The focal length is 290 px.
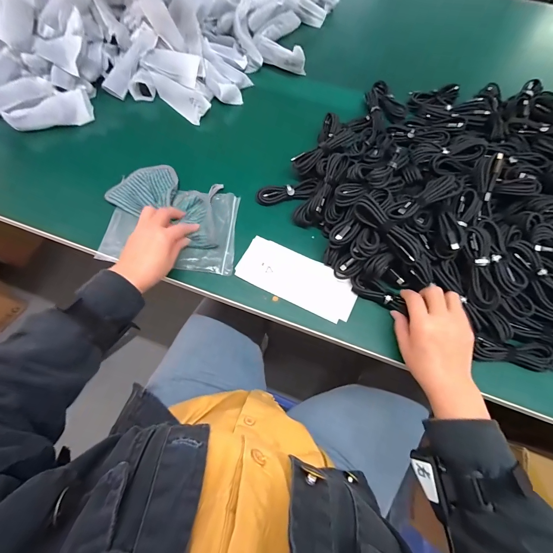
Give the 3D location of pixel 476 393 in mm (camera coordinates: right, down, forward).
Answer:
(225, 132, 328)

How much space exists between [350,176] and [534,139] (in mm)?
344

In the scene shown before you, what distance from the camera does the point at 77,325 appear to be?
13.01 inches

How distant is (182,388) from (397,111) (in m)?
0.64

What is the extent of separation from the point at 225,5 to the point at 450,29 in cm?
63.4

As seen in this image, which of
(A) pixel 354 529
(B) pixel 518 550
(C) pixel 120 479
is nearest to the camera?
(C) pixel 120 479

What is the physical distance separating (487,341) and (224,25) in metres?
0.77

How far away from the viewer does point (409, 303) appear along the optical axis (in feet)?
1.24

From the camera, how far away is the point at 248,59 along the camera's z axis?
615 mm

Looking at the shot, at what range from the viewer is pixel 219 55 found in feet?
2.02

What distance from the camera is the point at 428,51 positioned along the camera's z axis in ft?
2.81

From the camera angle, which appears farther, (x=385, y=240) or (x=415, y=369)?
(x=385, y=240)

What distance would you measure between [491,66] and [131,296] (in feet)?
3.67

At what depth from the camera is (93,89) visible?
1.949 feet

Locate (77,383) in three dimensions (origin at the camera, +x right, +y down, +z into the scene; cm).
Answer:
(-22.1, 11.9, 32.4)

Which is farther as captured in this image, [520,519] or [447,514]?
[447,514]

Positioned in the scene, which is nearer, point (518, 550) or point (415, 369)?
point (518, 550)

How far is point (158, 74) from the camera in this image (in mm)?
576

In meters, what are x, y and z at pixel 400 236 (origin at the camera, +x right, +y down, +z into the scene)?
(0.164, -0.053, 0.386)

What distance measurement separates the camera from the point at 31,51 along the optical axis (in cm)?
54.1

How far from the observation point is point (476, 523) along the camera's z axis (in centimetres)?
28.3

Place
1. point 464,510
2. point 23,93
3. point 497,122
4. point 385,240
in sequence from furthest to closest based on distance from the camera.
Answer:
point 23,93 > point 497,122 > point 385,240 > point 464,510

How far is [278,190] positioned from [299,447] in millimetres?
382
